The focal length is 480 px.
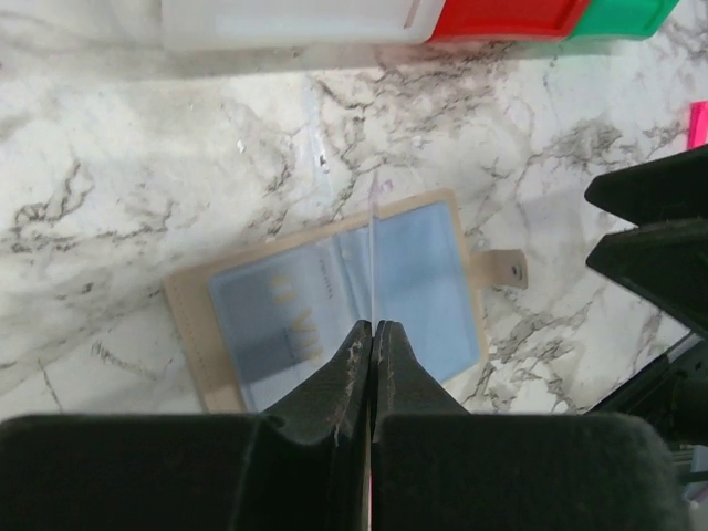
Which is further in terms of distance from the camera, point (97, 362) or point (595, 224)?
point (595, 224)

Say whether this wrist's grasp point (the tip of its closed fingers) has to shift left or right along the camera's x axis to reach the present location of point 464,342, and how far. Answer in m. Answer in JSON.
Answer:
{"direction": "right", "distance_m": 0.054}

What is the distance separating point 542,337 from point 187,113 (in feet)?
0.843

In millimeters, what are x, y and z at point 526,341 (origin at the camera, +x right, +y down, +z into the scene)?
(115, 51, 310)

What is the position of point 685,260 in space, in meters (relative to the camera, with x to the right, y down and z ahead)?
(0.116, -0.002, 0.156)

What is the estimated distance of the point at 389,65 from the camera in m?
0.250

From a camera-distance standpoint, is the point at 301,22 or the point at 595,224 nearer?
the point at 301,22

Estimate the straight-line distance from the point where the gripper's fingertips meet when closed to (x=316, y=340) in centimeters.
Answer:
7.4

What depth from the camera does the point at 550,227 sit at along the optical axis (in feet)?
1.070

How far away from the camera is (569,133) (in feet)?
1.113

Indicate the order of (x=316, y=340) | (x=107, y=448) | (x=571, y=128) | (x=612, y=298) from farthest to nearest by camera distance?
1. (x=612, y=298)
2. (x=571, y=128)
3. (x=316, y=340)
4. (x=107, y=448)

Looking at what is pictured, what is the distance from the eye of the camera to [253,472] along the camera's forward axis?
0.033 m

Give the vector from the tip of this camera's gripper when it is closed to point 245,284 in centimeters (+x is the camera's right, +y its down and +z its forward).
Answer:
(-5.3, -1.3, 5.5)

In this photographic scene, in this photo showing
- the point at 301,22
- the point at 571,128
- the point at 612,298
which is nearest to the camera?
the point at 301,22

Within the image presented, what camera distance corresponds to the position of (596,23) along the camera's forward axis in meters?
0.296

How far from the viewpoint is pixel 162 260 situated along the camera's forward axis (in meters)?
0.190

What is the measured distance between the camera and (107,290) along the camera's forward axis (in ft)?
0.591

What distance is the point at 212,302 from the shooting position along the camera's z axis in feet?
0.649

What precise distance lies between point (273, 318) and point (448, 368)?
10.5 cm

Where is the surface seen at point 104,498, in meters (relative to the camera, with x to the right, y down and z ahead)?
(-0.016, 0.015, 0.032)

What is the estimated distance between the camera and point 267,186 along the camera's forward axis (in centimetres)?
21.3

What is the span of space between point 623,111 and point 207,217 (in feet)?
1.176

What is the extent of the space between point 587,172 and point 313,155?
0.779 ft

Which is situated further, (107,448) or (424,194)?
(424,194)

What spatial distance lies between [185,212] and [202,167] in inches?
0.78

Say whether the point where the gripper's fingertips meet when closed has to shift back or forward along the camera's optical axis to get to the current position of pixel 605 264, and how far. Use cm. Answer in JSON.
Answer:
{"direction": "forward", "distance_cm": 2.0}
